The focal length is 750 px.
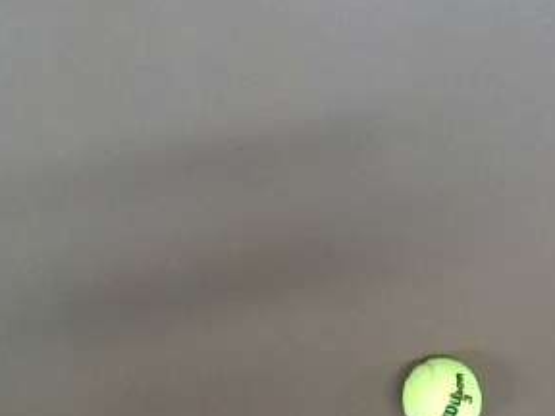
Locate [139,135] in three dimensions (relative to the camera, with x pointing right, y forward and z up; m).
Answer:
(-0.112, 0.642, 0.061)

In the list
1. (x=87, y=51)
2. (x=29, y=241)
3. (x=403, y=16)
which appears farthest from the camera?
(x=29, y=241)

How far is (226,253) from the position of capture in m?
0.66

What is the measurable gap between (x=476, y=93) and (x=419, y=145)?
6.4 cm

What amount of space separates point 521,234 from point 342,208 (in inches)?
6.14

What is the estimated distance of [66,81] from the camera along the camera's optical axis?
25.08 inches

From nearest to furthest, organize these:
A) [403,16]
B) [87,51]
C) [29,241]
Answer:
[403,16] < [87,51] < [29,241]

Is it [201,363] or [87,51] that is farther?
[201,363]

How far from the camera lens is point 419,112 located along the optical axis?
0.61m

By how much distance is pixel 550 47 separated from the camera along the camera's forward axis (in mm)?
577

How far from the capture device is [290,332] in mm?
673

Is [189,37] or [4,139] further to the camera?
[4,139]

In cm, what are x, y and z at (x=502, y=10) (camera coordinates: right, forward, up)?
(17.9, 57.5, 15.9)

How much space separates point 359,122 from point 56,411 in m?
0.39

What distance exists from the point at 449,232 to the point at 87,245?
0.31 m

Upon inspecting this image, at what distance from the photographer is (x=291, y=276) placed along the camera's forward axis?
65.8 cm

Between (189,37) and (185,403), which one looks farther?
(185,403)

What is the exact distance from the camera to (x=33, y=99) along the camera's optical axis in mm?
644

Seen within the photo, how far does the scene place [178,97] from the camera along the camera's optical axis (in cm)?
62.9

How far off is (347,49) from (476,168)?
147 mm

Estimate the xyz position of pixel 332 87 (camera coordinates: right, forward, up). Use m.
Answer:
(0.046, 0.609, 0.099)

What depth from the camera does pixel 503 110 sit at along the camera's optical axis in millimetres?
596

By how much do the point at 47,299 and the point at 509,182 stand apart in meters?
0.42
